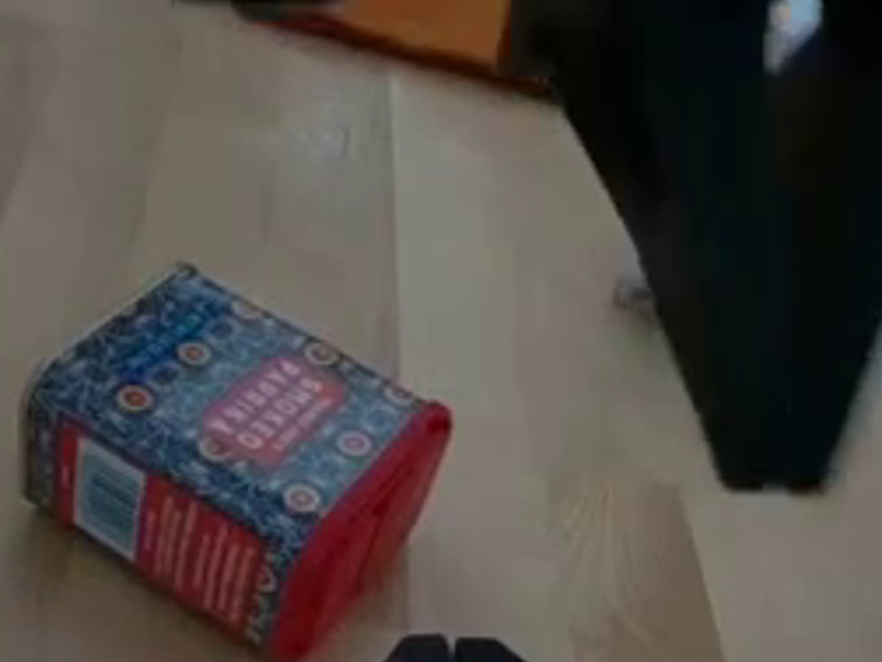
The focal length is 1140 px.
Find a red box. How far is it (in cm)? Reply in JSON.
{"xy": [239, 502], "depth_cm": 24.0}
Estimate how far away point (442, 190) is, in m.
0.427
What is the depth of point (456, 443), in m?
0.335
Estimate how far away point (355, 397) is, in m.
0.268
